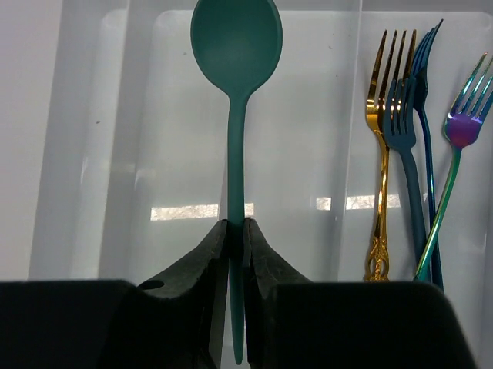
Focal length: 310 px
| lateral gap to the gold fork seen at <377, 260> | 9.8 cm to the right. |
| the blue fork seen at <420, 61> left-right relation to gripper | Right. |
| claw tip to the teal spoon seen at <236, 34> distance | 8.7 cm. |
